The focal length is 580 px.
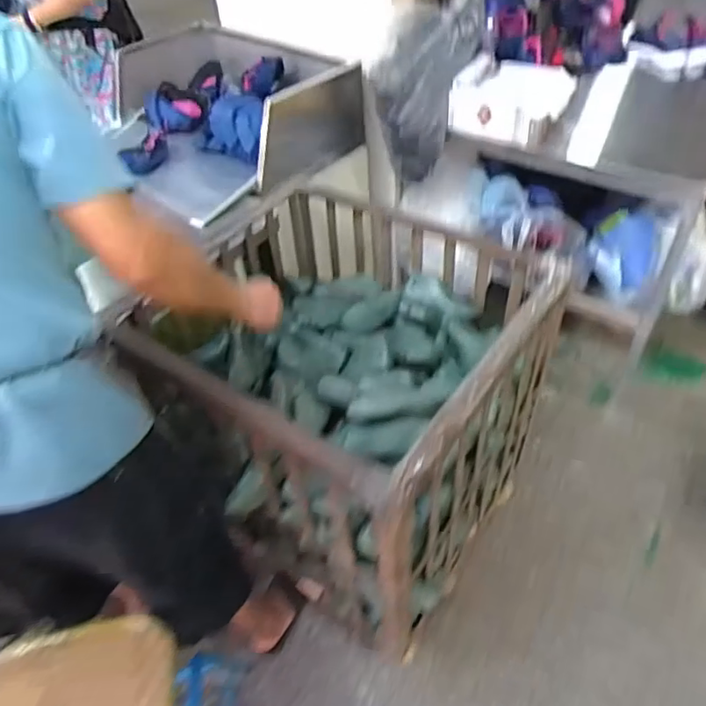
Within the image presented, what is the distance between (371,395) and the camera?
1.068 metres

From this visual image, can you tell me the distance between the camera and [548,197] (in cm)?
170.3

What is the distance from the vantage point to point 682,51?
5.864 feet

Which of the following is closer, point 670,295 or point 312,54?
point 670,295

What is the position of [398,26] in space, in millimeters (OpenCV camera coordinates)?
(112, -804, 1440)

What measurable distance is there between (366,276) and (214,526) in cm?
72.8

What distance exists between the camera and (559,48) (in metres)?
1.851

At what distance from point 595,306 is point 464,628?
95.4 cm

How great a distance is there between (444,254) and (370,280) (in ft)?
0.957

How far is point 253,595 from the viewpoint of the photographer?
1.420 meters

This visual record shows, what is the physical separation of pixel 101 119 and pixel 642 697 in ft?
7.153

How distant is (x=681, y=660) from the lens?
1.282 meters

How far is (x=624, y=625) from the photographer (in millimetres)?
1352

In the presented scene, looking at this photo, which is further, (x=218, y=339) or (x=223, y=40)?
(x=223, y=40)

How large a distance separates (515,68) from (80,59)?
1.313 m

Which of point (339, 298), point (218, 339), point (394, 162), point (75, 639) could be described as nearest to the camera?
point (75, 639)

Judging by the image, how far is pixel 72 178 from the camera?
27.84 inches

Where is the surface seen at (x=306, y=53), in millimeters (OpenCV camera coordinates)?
(-135, -878, 1709)

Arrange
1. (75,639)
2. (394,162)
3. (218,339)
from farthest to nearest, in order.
1. (394,162)
2. (218,339)
3. (75,639)

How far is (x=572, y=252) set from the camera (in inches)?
64.09

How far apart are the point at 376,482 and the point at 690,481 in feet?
4.043

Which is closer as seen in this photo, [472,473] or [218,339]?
[472,473]

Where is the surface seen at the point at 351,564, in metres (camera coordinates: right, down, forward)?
(-0.002, 0.391, 1.059)
